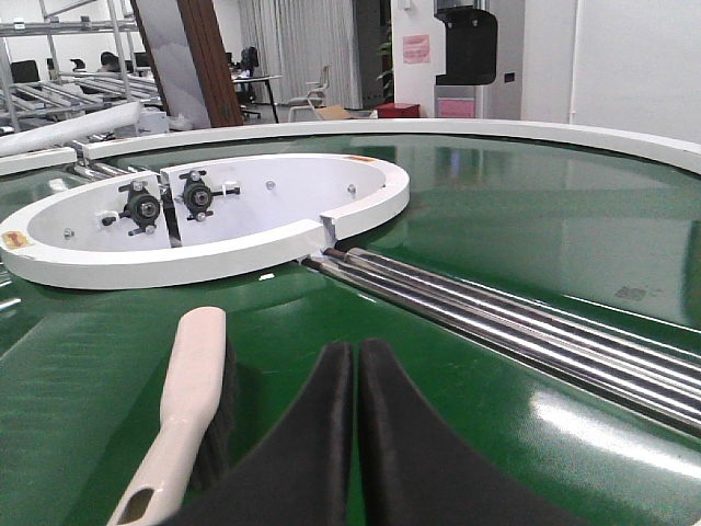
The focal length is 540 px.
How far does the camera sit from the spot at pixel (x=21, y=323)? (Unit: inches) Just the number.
22.4

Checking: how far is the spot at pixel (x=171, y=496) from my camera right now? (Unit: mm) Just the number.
237

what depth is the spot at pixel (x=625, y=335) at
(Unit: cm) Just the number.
47.8

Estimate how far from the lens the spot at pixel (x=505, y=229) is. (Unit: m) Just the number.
0.760

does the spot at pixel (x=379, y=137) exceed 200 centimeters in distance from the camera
no

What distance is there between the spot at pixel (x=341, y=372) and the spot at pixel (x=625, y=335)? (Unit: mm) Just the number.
452

